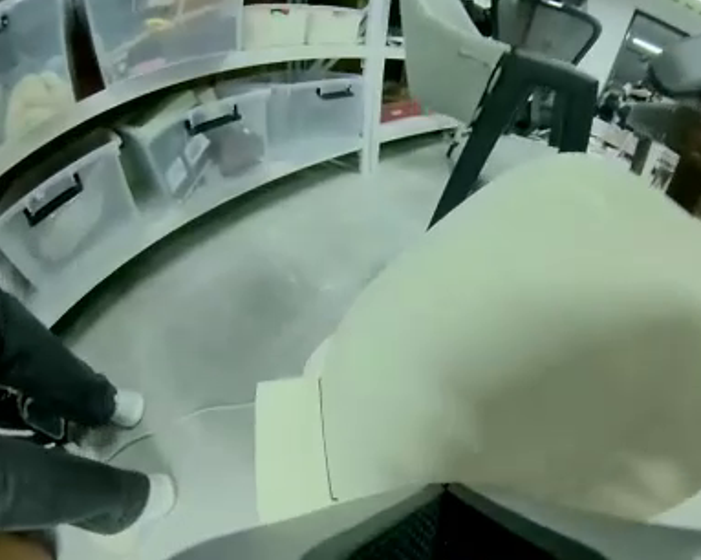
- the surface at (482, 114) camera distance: 32 cm.
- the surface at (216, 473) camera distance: 49 cm.
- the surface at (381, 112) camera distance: 154 cm.
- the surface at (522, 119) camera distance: 121 cm.
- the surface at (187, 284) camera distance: 91 cm.
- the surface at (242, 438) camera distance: 54 cm.
